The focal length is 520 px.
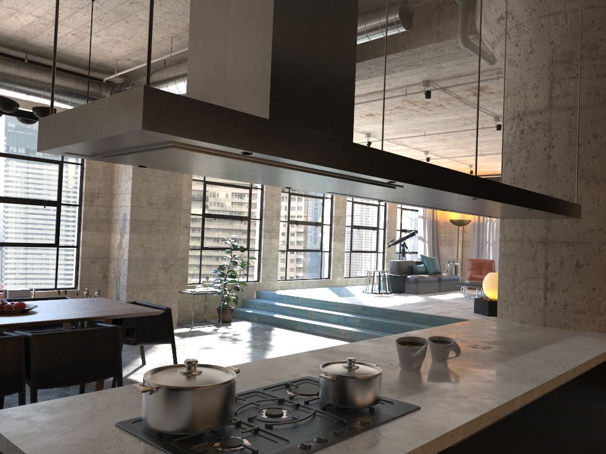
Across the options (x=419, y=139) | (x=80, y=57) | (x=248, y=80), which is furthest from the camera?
(x=419, y=139)

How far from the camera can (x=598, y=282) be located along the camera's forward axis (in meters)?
3.57

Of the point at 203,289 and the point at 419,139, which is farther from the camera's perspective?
the point at 419,139

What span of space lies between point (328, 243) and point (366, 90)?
5.35m

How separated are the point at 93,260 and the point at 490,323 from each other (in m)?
6.23

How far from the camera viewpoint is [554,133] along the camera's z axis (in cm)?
372

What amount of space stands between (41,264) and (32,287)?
33cm

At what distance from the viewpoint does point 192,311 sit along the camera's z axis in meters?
9.38

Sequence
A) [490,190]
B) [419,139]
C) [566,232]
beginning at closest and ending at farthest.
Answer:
[490,190] → [566,232] → [419,139]

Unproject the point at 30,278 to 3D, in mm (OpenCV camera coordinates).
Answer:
(-3856, 724, 7425)

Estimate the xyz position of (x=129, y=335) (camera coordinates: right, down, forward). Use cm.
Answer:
(-181, 113, 547)

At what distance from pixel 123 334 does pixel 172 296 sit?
3335 millimetres

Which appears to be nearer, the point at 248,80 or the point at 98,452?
the point at 98,452

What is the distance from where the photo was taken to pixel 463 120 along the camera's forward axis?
895 centimetres

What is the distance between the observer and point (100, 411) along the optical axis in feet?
5.18

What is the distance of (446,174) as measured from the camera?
6.61 feet

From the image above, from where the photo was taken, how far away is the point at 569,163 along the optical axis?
144 inches

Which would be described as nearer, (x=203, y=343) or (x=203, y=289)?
(x=203, y=343)

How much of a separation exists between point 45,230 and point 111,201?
107cm

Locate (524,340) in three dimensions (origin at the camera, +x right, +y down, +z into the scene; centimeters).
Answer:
(132, 68, 313)

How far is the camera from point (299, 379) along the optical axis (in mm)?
2010

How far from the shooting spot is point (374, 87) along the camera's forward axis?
7.29 m

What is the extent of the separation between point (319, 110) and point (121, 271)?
23.1 feet
